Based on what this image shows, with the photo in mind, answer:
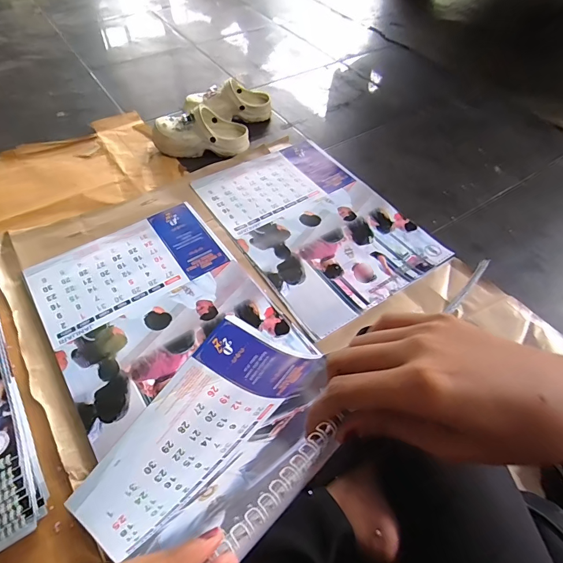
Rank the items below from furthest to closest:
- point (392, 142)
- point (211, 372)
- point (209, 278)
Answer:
point (392, 142), point (209, 278), point (211, 372)

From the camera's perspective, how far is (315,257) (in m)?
0.834

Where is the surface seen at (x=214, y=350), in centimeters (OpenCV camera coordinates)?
(-12.1, 12.5, 67.3)

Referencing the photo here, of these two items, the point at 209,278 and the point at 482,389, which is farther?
the point at 209,278

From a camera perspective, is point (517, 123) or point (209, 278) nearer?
point (209, 278)

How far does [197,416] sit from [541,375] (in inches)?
20.36

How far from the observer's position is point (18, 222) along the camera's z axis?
0.848 meters

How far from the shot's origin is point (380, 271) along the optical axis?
0.816 m

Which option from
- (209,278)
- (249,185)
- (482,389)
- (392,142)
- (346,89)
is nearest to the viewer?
(482,389)

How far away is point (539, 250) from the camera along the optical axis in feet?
2.902

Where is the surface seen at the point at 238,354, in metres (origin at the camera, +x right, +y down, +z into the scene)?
(-0.078, 0.131, 0.671)

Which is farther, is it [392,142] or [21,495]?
[392,142]

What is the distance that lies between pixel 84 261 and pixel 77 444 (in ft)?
1.229

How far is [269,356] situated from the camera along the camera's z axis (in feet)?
2.180

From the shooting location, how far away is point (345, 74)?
1.331 m

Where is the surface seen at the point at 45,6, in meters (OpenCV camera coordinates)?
(-1.051, -1.223, 1.669)

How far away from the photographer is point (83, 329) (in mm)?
689

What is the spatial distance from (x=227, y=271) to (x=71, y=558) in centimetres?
51.8

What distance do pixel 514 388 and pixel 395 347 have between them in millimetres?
56

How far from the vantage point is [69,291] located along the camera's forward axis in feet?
2.423

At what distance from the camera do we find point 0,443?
0.530 m

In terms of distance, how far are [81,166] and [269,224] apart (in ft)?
1.746

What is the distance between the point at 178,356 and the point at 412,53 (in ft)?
4.847
